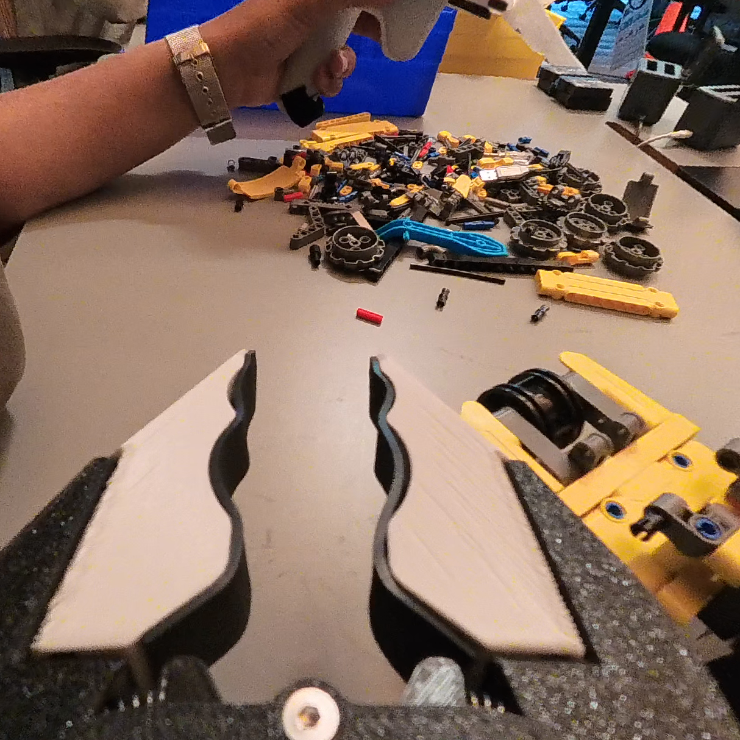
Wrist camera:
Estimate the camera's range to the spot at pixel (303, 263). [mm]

336

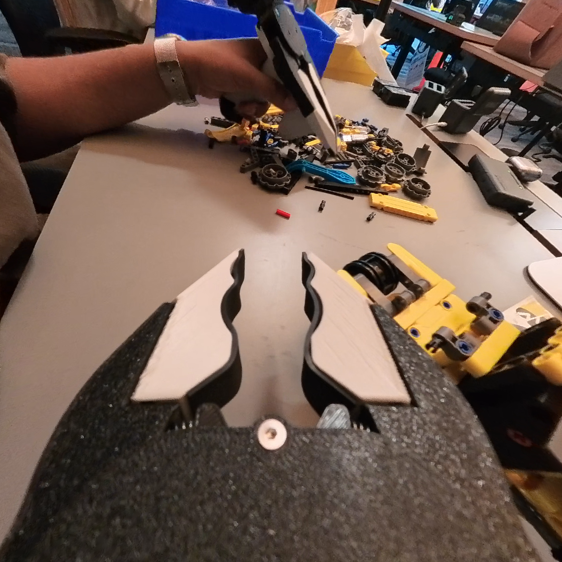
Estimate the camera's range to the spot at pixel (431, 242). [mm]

302

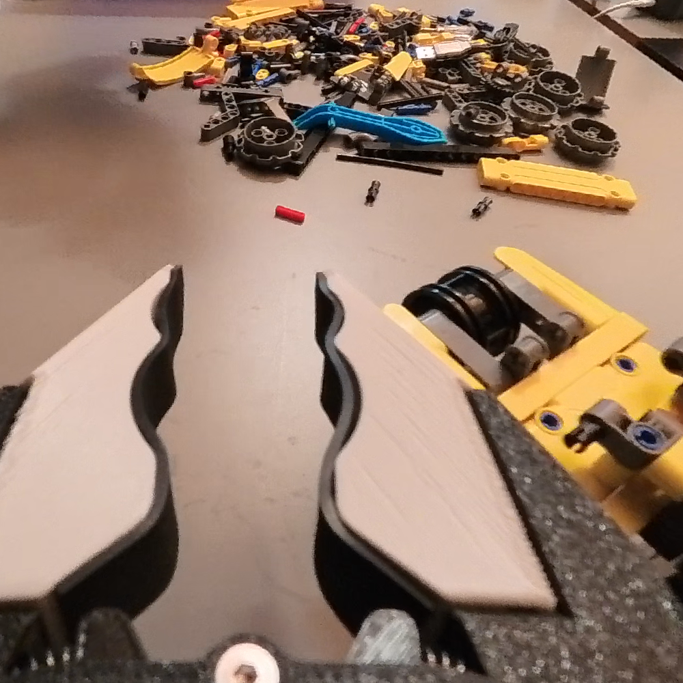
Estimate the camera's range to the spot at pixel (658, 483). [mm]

129

